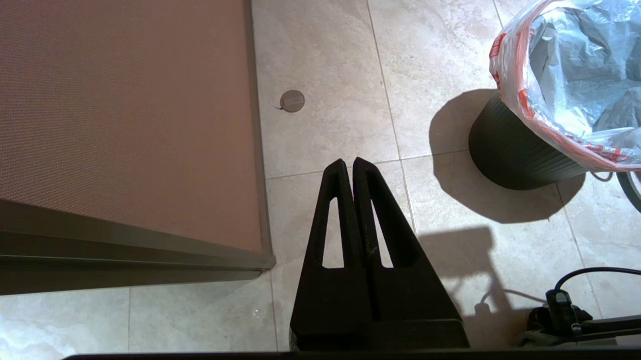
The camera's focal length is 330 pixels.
In the real scene, the black ribbed bin at 511,155 and the spot at 222,144 are separated by 506mm, point to point.
Relative to the camera, the black ribbed bin at 511,155 sits at a depth of 591mm.
The distance from the camera to the spot at 340,133 is 750mm.
Looking through the camera, the spot at 222,144 is about 464mm away.
Between the spot at 590,16 and the spot at 224,340, the one lying at greater depth is the spot at 224,340.
